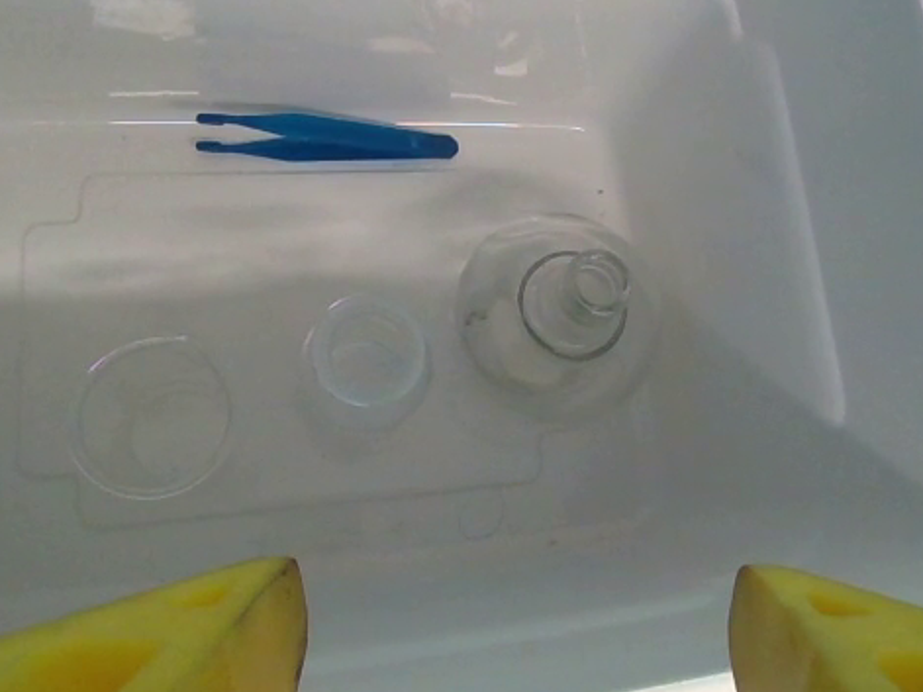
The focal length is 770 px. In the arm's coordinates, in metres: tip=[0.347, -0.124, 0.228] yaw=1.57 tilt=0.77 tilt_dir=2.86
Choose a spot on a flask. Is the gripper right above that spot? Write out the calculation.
Flask: at (561, 316)
Spot straight below the gripper: (375, 554)
Error right in the picture ~ 0.054 m
Error up in the picture ~ 0.080 m
Picture right, in the arm's axes = (cos(yaw), sin(yaw)) = (cos(1.57), sin(1.57)) = (0.001, 1.000)
Picture up, in the arm's axes = (-sin(yaw), cos(yaw)) = (-1.000, 0.001)
Move = error right * picture right + error up * picture up = 0.054 * (0.001, 1.000) + 0.080 * (-1.000, 0.001) = (-0.080, 0.054) m
Goal = tip + move = (0.347, -0.124) + (-0.080, 0.054) = (0.267, -0.070) m
Length of the move = sqrt((-0.080)**2 + 0.054**2) = 0.097 m
Lined up (within 0.02 m)? 0.097 >= 0.02, so no
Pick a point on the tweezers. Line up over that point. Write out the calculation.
Tweezers: at (326, 142)
Spot straight below the gripper: (375, 554)
Error right in the picture ~ -0.030 m
Error up in the picture ~ 0.165 m
Picture right, in the arm's axes = (cos(yaw), sin(yaw)) = (cos(1.57), sin(1.57)) = (0.001, 1.000)
Picture up, in the arm's axes = (-sin(yaw), cos(yaw)) = (-1.000, 0.001)
Move = error right * picture right + error up * picture up = -0.030 * (0.001, 1.000) + 0.165 * (-1.000, 0.001) = (-0.165, -0.030) m
Goal = tip + move = (0.347, -0.124) + (-0.165, -0.030) = (0.182, -0.154) m
Length of the move = sqrt((-0.165)**2 + (-0.030)**2) = 0.168 m
Lined up already (within 0.02 m)? 0.168 >= 0.02, so no
